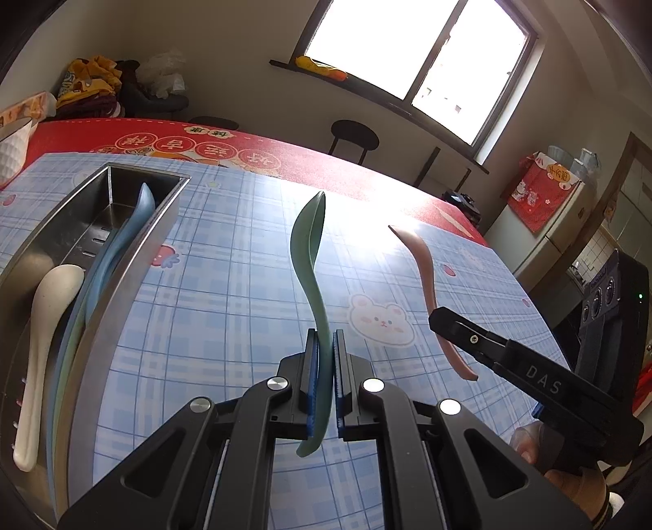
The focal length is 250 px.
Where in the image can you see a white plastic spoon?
[45,326]

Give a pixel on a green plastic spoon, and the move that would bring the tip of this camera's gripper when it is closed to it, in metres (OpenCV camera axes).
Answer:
(309, 241), offset (-0.007, -0.050, -0.004)

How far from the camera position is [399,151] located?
4.132 feet

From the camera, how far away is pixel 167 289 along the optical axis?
147 mm

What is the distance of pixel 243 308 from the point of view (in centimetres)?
16.3

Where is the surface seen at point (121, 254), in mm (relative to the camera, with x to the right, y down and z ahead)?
(-133, -11, 125)

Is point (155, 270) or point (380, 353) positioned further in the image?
point (380, 353)

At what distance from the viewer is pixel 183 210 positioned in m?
0.21

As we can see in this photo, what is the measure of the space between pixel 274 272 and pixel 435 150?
1.49m

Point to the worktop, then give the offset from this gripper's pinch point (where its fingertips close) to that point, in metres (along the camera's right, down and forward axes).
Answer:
[228, 294], offset (-0.066, -0.019, 0.036)

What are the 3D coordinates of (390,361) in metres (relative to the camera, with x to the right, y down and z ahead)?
(0.050, 0.069, 0.178)

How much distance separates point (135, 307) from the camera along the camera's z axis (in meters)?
0.13

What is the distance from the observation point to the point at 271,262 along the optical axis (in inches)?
8.14

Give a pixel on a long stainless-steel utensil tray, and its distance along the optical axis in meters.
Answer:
(122, 261), 0.101 meters

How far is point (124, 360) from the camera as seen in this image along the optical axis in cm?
10.1

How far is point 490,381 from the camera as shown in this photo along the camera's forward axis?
0.659ft

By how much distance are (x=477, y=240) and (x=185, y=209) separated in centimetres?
61.4

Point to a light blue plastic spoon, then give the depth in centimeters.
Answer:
[122, 241], 12.7 centimeters

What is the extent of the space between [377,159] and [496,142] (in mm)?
943

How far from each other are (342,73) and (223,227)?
3.666 ft

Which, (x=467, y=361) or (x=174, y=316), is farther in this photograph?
(x=467, y=361)

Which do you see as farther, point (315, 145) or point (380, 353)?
point (315, 145)
